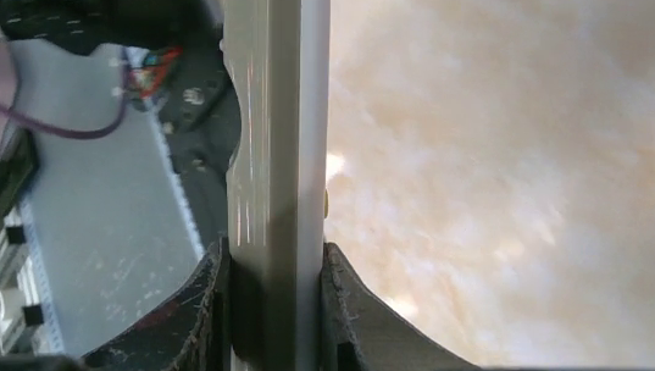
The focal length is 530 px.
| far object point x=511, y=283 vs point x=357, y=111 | point x=357, y=111 |
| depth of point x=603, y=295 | 0.229 meters |
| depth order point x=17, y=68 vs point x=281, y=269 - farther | point x=17, y=68 |
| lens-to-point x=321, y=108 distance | 0.113 meters |
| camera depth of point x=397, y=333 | 0.086 meters |
